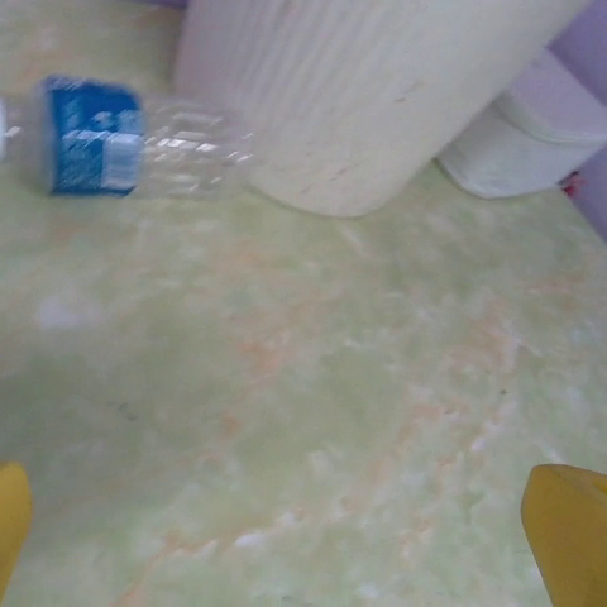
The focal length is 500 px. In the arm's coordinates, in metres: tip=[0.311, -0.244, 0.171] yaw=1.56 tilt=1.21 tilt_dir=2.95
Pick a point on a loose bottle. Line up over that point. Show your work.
Loose bottle: at (99, 142)
Where the gripper would land: (120, 577)
Error right in the image: about -0.060 m
Error up in the image: about 0.190 m
Image right, in the arm's axes = (cos(yaw), sin(yaw)) = (cos(1.56), sin(1.56)) = (0.011, 1.000)
Image up, in the arm's axes = (-sin(yaw), cos(yaw)) = (-1.000, 0.011)
Move = error right * image right + error up * image up = -0.060 * (0.011, 1.000) + 0.190 * (-1.000, 0.011) = (-0.191, -0.058) m
Target = tip + move = (0.311, -0.244) + (-0.191, -0.058) = (0.120, -0.302) m
Length of the move = sqrt((-0.191)^2 + (-0.058)^2) = 0.200 m
Lined up before moving (within 0.02 m)? 0.200 >= 0.02, so no
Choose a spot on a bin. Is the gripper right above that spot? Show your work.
Bin: at (371, 101)
Where the gripper would land: (120, 577)
Error right in the image: about 0.079 m
Error up in the image: about 0.246 m
Image right, in the arm's axes = (cos(yaw), sin(yaw)) = (cos(1.56), sin(1.56)) = (0.011, 1.000)
Image up, in the arm's axes = (-sin(yaw), cos(yaw)) = (-1.000, 0.011)
Move = error right * image right + error up * image up = 0.079 * (0.011, 1.000) + 0.246 * (-1.000, 0.011) = (-0.245, 0.082) m
Target = tip + move = (0.311, -0.244) + (-0.245, 0.082) = (0.066, -0.162) m
Length of the move = sqrt((-0.245)^2 + 0.082^2) = 0.258 m
Lined up (within 0.02 m)? 0.258 >= 0.02, so no
